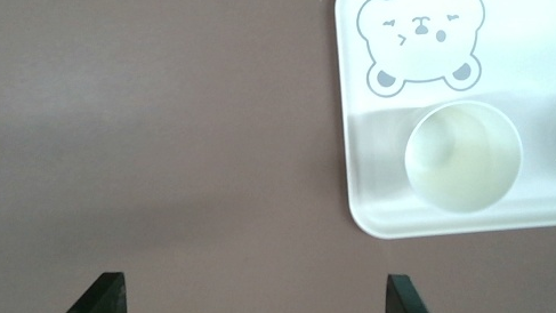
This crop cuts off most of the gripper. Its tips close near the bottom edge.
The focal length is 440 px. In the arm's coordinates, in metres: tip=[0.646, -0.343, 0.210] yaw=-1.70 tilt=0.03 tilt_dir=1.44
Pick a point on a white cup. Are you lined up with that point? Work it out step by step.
White cup: at (464, 154)
Spot straight below the gripper: (279, 181)
Error right in the picture ≈ 0.156 m
Error up in the picture ≈ 0.020 m
Picture right, in the arm's axes = (cos(yaw), sin(yaw)) = (cos(-1.70), sin(-1.70)) = (-0.129, -0.992)
Picture up, in the arm's axes = (-sin(yaw), cos(yaw)) = (0.992, -0.129)
Move = error right × picture right + error up × picture up = 0.156 × (-0.129, -0.992) + 0.020 × (0.992, -0.129) = (0.000, -0.157) m
Target = tip + move = (0.646, -0.343) + (0.000, -0.157) = (0.646, -0.500) m
Length of the move = √(0.000² + (-0.157)²) = 0.157 m
Lined up (within 0.02 m)? 0.157 ≥ 0.02, so no
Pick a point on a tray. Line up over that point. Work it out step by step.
Tray: at (534, 34)
Spot straight below the gripper: (279, 181)
Error right in the picture ≈ 0.210 m
Error up in the picture ≈ 0.118 m
Picture right, in the arm's axes = (cos(yaw), sin(yaw)) = (cos(-1.70), sin(-1.70)) = (-0.129, -0.992)
Picture up, in the arm's axes = (-sin(yaw), cos(yaw)) = (0.992, -0.129)
Move = error right × picture right + error up × picture up = 0.210 × (-0.129, -0.992) + 0.118 × (0.992, -0.129) = (0.090, -0.224) m
Target = tip + move = (0.646, -0.343) + (0.090, -0.224) = (0.736, -0.567) m
Length of the move = √(0.090² + (-0.224)²) = 0.241 m
Lined up before moving (within 0.02 m)? 0.241 ≥ 0.02, so no
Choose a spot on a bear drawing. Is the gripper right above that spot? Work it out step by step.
Bear drawing: at (420, 29)
Spot straight below the gripper: (279, 181)
Error right in the picture ≈ 0.118 m
Error up in the picture ≈ 0.124 m
Picture right, in the arm's axes = (cos(yaw), sin(yaw)) = (cos(-1.70), sin(-1.70)) = (-0.129, -0.992)
Picture up, in the arm's axes = (-sin(yaw), cos(yaw)) = (0.992, -0.129)
Move = error right × picture right + error up × picture up = 0.118 × (-0.129, -0.992) + 0.124 × (0.992, -0.129) = (0.108, -0.133) m
Target = tip + move = (0.646, -0.343) + (0.108, -0.133) = (0.754, -0.476) m
Length of the move = √(0.108² + (-0.133)²) = 0.171 m
Lined up (within 0.02 m)? 0.171 ≥ 0.02, so no
